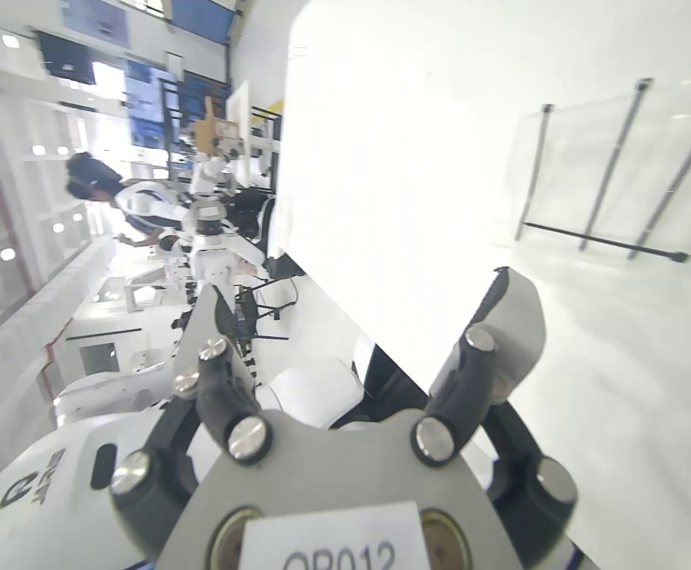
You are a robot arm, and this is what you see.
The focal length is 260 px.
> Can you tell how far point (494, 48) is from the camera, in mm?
225 mm
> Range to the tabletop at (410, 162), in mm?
315 mm
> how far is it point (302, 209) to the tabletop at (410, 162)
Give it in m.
0.354 m
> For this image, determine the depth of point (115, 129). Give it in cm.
401.7 cm
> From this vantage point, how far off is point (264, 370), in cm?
385.7 cm
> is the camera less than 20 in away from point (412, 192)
Yes
